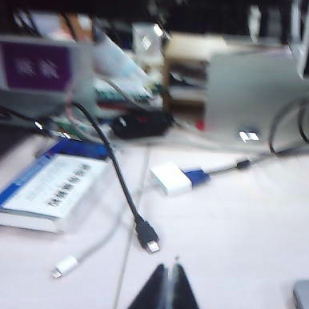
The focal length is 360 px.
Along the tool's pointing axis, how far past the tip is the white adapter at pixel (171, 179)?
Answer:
Approximately 36.2 cm.
